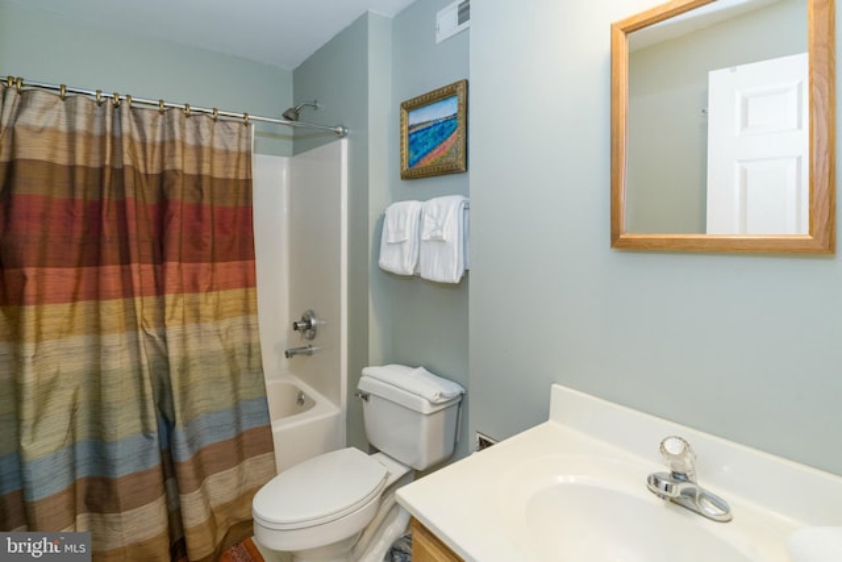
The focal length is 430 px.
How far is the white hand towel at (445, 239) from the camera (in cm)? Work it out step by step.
Edge pixels: (446, 195), (441, 282)
Real size ≈ 31.1 cm
Size in pixels = √((446 - 441)² + (282 - 195)²) = 87 px
Depth = focal length · real size / size in pixels = 430 · 31.1 / 87 = 153.7 cm
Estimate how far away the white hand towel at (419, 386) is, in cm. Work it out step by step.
Edge pixels: (368, 367), (452, 399)
Real size ≈ 35.7 cm
Size in pixels = √((452 - 368)² + (399 - 367)²) = 90 px
Depth = focal length · real size / size in pixels = 430 · 35.7 / 90 = 170.6 cm
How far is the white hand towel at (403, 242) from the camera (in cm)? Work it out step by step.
Edge pixels: (404, 200), (397, 275)
Real size ≈ 30.4 cm
Size in pixels = √((404 - 397)² + (275 - 200)²) = 75 px
Depth = focal length · real size / size in pixels = 430 · 30.4 / 75 = 174.3 cm
